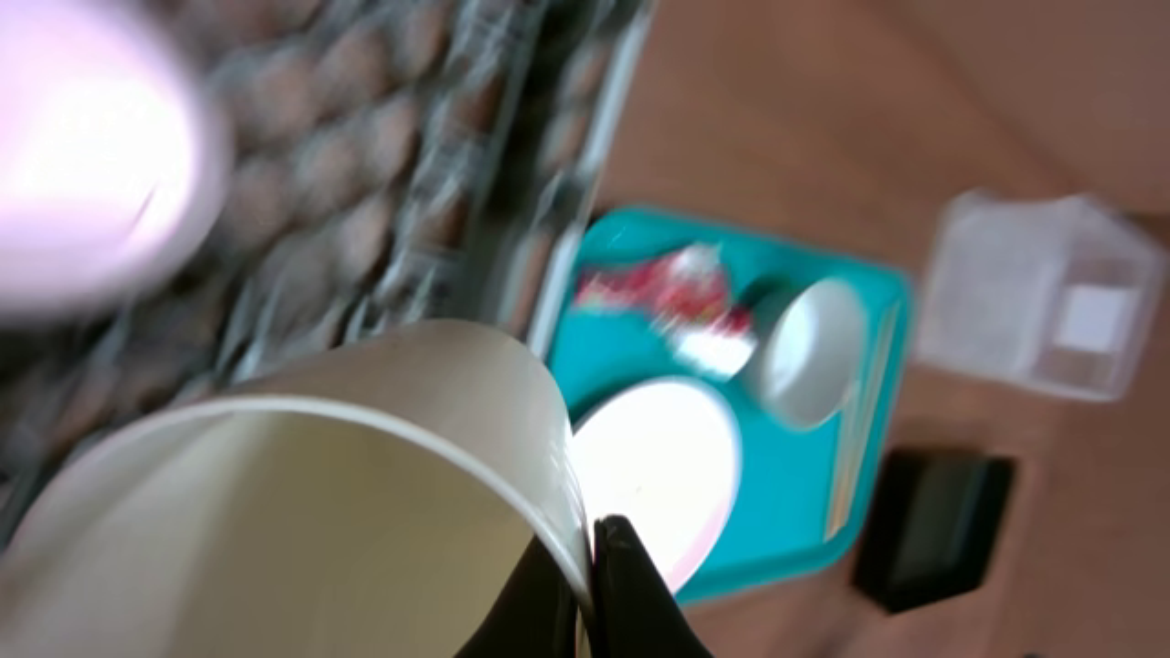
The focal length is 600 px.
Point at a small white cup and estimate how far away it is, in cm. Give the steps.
Position in the image: (810, 328)
Edges: (792, 427), (816, 284)
Span in pixels = √((816 − 792)² + (427 − 284)²) = 145 px
Physical span ≈ 11.6 cm
Depth = focal length × physical span ÷ span in pixels = 600 × 11.6 ÷ 145 = 48.0 cm
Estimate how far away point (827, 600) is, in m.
0.654
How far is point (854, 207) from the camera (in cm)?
53.6
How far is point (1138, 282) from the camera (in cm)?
72.5
